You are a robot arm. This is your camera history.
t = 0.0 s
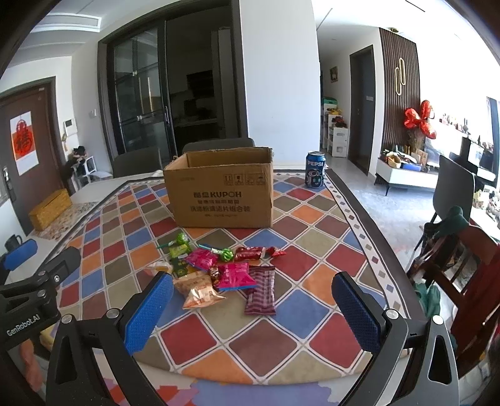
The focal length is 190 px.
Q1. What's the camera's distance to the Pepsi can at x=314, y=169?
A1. 547 mm.

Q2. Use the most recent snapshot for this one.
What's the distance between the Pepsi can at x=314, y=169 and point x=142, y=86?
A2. 1830 mm.

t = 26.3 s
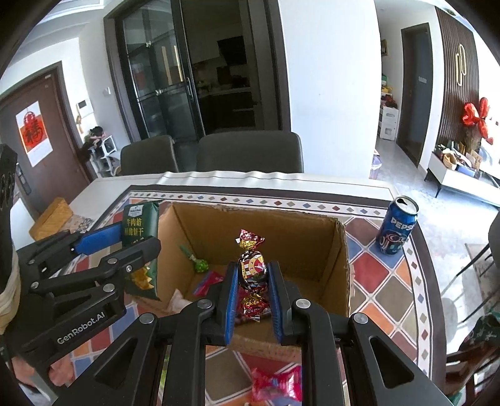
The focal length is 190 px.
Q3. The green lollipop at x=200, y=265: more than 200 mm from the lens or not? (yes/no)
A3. Yes.

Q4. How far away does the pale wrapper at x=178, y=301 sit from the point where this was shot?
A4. 261 mm.

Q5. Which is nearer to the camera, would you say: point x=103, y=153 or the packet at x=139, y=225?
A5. The packet at x=139, y=225.

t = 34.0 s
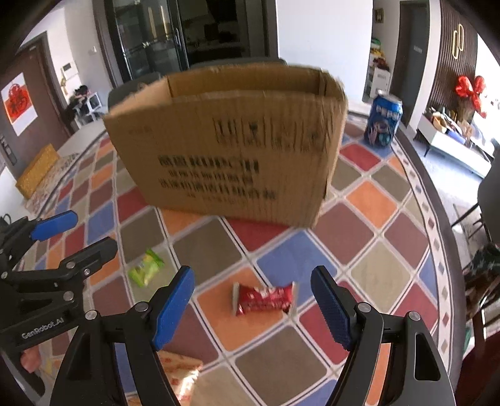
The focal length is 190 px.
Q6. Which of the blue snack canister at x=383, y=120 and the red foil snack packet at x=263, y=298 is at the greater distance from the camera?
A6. The blue snack canister.

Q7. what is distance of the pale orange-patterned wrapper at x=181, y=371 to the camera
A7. 121 mm.

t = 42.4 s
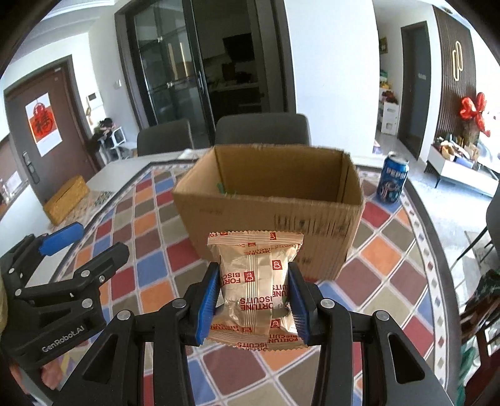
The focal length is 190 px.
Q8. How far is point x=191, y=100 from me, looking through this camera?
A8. 1403 mm.

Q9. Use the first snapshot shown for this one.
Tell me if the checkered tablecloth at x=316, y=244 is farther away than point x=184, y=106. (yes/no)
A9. No.

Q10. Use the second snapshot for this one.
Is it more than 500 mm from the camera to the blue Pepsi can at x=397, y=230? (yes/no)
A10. No.

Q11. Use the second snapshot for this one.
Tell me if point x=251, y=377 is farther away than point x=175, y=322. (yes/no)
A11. Yes.

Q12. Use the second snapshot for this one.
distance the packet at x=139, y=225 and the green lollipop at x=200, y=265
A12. 189 mm.

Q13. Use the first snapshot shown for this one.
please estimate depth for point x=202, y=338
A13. 217 mm.

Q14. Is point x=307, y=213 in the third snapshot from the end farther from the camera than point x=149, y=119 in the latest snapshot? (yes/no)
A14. No.

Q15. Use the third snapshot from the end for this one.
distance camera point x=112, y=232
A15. 139 mm.

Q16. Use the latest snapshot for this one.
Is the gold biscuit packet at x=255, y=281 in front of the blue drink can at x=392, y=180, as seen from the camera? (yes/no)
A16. Yes.

